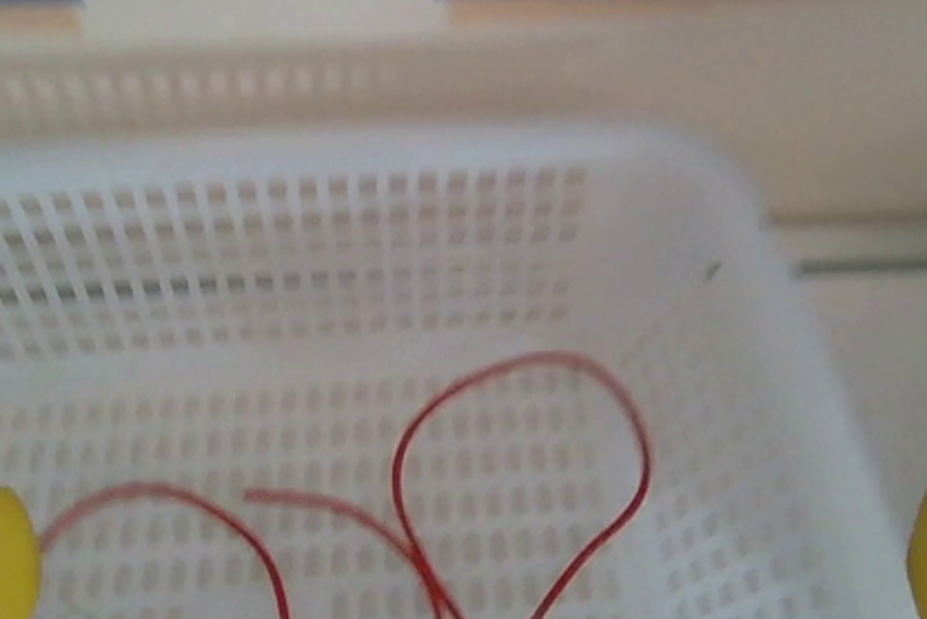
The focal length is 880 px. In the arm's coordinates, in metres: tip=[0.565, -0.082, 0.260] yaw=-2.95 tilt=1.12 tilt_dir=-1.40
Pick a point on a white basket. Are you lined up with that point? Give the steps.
White basket: pixel (216, 318)
Where the gripper would land if lowered straight down: below the image
Error right in the image ≈ -0.088 m
Error up in the image ≈ 0.146 m
Image right, in the arm's axes = (cos(yaw), sin(yaw)) = (cos(-2.95), sin(-2.95)) = (-0.982, -0.190)
Image up, in the arm's axes = (-sin(yaw), cos(yaw)) = (0.190, -0.982)
Move = error right × image right + error up × image up = -0.088 × (-0.982, -0.190) + 0.146 × (0.190, -0.982) = (0.114, -0.127) m
New position = tip + move = (0.565, -0.082) + (0.114, -0.127) = (0.679, -0.209) m
Distance to move = √(0.114² + (-0.127)²) = 0.171 m
Lined up (within 0.02 m)? 0.171 ≥ 0.02, so no
